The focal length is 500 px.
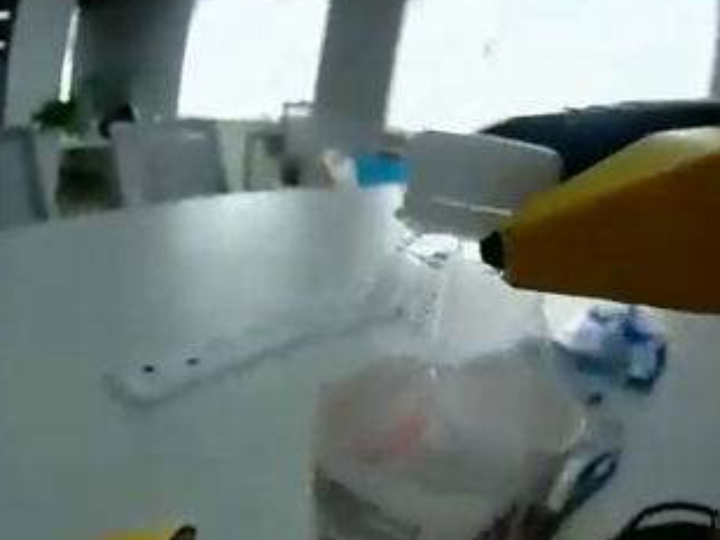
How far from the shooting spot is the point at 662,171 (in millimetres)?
65

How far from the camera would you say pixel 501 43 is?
239.8 cm

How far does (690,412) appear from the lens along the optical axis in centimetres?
33.6

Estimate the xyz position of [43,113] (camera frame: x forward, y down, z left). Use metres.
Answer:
(2.705, -1.075, 2.139)

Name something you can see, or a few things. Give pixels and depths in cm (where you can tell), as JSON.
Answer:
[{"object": "clear plastic bottle", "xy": [424, 527]}, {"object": "white cap", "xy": [471, 176], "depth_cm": 9.4}, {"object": "white power strip", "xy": [225, 358], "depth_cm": 36.3}]

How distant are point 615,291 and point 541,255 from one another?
0.014m

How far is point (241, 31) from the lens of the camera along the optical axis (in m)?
3.580

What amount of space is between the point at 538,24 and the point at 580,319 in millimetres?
2286

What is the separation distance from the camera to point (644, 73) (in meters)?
1.970

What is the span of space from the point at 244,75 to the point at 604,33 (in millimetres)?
2624

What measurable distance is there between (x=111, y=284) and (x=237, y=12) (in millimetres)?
3838

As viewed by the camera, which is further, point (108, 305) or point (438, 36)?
point (438, 36)

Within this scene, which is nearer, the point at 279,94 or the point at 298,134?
the point at 298,134

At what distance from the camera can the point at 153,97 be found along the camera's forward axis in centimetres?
430.7

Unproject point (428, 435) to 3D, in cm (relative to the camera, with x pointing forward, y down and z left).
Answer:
(9.7, 3.4, -1.4)

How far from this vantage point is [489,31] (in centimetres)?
242.6

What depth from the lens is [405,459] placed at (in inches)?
3.84

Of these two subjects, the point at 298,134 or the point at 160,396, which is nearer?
the point at 160,396
